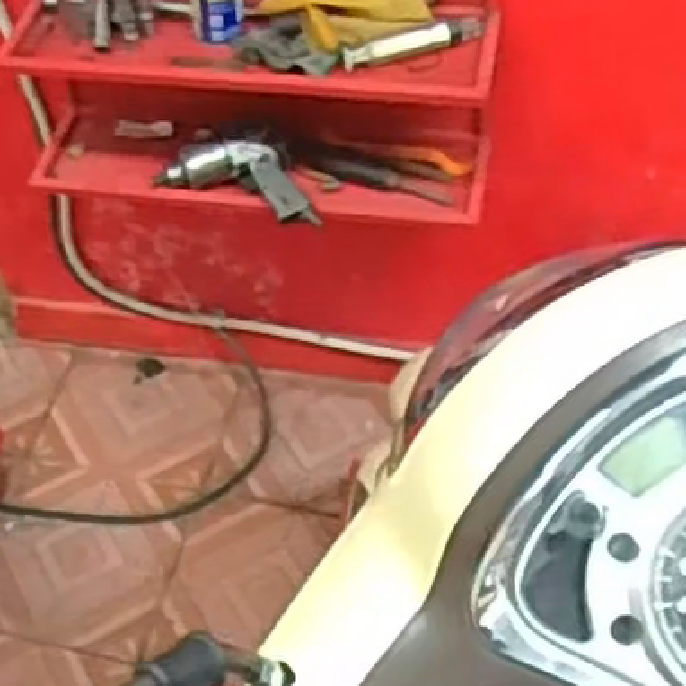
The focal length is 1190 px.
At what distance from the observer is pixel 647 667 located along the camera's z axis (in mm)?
488

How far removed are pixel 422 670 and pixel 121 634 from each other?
130.3cm

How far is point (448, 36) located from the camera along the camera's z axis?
1.409 m

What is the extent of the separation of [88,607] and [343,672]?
131.4cm

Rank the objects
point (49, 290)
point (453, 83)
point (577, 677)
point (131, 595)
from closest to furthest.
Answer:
1. point (577, 677)
2. point (453, 83)
3. point (131, 595)
4. point (49, 290)

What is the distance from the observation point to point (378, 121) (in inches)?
60.31

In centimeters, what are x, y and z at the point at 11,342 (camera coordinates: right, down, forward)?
(-57.4, -0.1, 203.5)

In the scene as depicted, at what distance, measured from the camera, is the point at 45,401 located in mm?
1905

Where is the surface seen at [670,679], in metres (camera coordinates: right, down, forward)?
(0.130, 0.134, 0.489)

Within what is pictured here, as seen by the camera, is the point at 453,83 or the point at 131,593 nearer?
the point at 453,83

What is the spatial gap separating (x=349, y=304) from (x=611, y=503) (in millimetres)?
1384

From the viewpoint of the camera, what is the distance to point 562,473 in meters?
0.496

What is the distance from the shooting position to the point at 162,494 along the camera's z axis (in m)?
1.850

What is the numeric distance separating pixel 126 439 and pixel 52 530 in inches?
7.67

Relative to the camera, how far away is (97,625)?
5.614 feet

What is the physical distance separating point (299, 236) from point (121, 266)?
11.77 inches

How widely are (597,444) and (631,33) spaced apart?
108.0 cm

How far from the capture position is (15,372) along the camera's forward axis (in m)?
1.977

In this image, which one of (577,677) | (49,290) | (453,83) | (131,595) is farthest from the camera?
(49,290)

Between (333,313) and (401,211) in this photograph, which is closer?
(401,211)

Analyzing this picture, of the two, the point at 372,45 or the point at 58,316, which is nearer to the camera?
the point at 372,45

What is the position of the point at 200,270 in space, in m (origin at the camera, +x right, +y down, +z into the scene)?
(-0.224, -0.114, 1.851)

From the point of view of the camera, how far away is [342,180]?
1545 millimetres
